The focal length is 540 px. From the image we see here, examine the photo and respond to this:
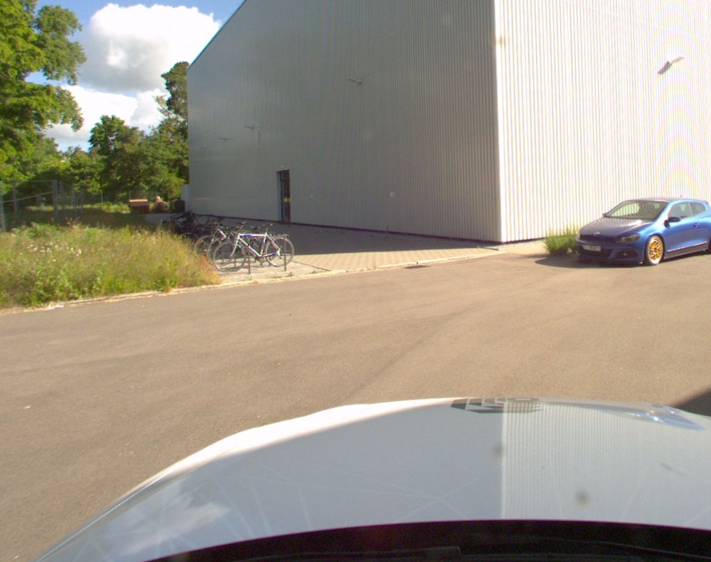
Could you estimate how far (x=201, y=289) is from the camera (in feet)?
35.5

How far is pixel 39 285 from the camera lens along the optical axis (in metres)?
10.0

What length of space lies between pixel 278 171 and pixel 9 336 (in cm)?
2496

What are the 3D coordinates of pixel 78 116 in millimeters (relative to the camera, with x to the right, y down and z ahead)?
(-27690, -17157, 62173)

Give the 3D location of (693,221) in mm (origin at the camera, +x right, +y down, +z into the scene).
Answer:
(7504, -1173, 10699)

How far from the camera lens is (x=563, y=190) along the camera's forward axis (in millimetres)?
15121

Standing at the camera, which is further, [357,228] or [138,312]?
[357,228]

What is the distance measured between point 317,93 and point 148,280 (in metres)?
17.3

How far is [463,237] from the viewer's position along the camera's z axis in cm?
1607

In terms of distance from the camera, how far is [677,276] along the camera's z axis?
29.0 ft

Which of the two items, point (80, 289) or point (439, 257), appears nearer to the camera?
point (80, 289)

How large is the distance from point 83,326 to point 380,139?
46.1 feet

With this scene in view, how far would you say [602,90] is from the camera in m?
15.4

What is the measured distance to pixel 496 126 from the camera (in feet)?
45.7

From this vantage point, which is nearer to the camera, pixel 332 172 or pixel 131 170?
pixel 332 172

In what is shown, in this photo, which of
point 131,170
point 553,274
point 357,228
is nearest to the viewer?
point 553,274

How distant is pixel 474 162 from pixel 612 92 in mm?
5500

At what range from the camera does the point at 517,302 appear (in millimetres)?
7227

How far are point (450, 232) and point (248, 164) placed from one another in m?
23.9

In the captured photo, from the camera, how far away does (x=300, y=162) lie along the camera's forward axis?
93.1 ft

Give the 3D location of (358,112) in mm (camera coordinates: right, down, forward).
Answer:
(147, -6696, 21747)

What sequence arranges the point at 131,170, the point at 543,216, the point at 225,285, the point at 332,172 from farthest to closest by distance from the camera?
the point at 131,170 > the point at 332,172 > the point at 543,216 > the point at 225,285

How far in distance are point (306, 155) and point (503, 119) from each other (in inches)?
598
